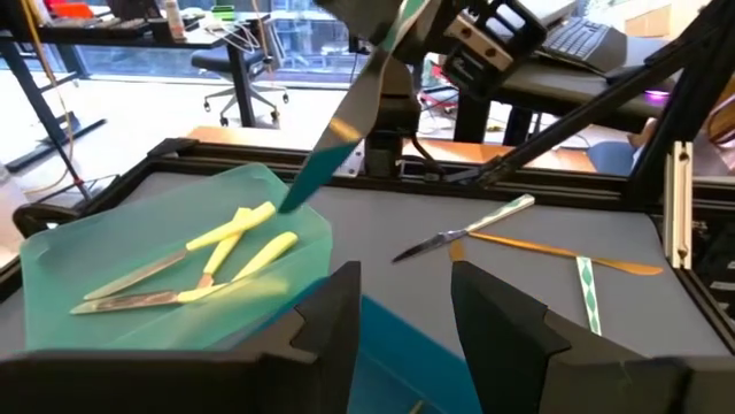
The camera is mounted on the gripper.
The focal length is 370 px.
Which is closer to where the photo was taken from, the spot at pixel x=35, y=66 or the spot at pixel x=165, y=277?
It looks like the spot at pixel x=165, y=277 is nearer.
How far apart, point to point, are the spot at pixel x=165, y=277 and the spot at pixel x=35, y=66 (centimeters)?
Around 303.1 centimeters.
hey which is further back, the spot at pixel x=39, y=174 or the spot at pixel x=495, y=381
That would be the spot at pixel x=39, y=174.
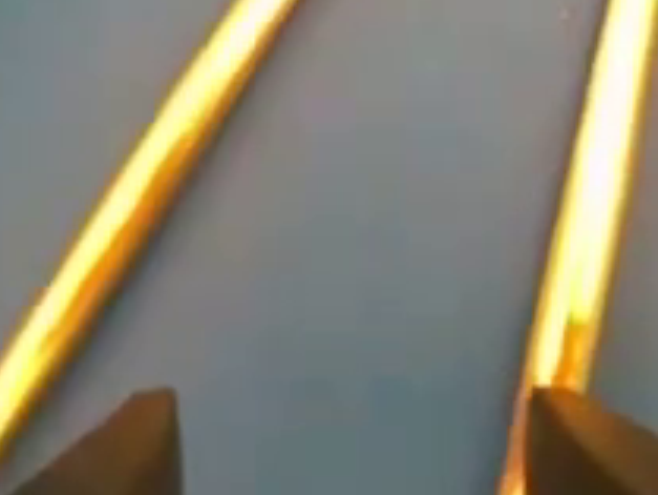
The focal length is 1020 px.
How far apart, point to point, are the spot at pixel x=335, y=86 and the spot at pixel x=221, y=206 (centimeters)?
Around 2.3 centimeters.
